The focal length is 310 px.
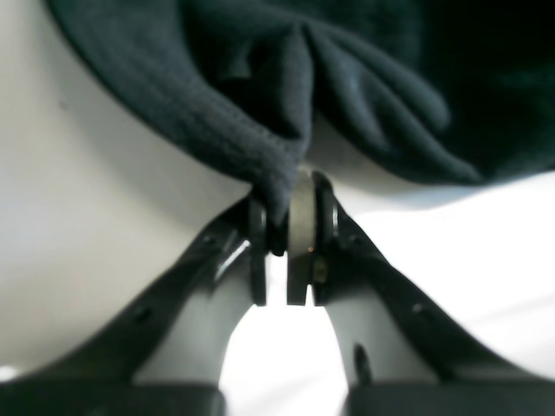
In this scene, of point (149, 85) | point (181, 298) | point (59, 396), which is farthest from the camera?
point (149, 85)

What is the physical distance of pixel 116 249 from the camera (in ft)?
0.45

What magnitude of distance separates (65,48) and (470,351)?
0.18 metres

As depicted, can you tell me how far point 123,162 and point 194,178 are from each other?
0.108 ft

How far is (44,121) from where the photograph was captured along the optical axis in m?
0.14

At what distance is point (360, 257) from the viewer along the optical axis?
77 mm

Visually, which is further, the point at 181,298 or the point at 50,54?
the point at 50,54

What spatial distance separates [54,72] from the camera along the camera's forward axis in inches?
5.54

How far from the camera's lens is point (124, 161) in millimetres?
134

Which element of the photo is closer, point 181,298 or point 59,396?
point 59,396

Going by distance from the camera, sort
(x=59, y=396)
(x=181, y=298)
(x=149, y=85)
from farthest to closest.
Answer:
1. (x=149, y=85)
2. (x=181, y=298)
3. (x=59, y=396)

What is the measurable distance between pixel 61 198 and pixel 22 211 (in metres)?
0.02

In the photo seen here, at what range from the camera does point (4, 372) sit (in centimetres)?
15.5

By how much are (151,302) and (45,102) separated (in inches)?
5.07

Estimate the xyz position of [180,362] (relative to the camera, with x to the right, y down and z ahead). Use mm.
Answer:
(-19, 30, 61)

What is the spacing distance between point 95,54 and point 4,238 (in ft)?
0.33

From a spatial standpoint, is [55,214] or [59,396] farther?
[55,214]

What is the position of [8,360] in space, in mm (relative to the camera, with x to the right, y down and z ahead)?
(-131, 74, 154)

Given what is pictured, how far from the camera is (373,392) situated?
0.136ft

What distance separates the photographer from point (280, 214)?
0.10 m

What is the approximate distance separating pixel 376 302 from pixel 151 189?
0.10 metres

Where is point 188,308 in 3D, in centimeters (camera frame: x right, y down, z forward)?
(-1.8, 2.0, 6.3)

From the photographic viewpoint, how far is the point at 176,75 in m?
0.11
